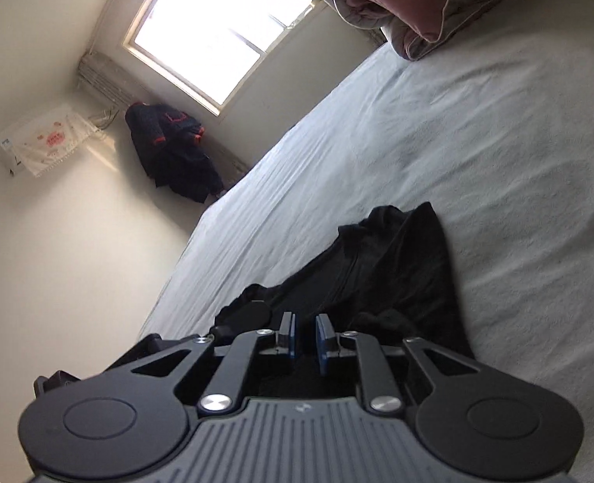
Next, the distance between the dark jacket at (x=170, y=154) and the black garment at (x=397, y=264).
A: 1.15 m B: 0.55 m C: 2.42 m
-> C
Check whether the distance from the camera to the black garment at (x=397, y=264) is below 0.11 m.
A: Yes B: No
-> B
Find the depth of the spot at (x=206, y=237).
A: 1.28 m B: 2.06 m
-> A
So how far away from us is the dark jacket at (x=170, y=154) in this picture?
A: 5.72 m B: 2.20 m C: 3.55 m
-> B
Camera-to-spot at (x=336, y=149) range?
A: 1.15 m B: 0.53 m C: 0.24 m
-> B
